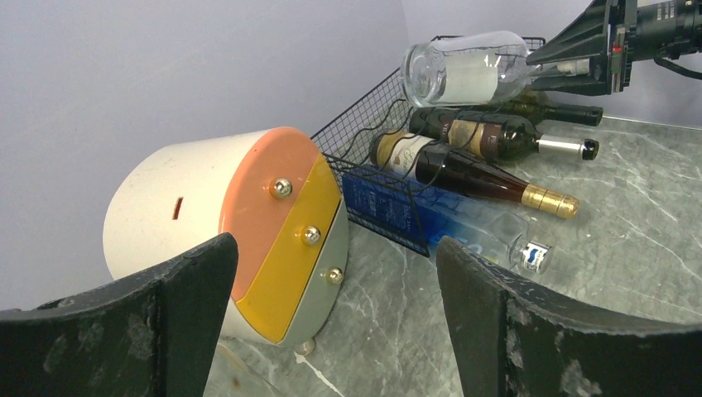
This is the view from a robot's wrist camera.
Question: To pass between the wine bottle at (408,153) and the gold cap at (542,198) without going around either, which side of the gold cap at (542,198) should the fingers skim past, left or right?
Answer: left

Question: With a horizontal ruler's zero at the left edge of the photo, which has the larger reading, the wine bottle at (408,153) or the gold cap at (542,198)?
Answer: the gold cap

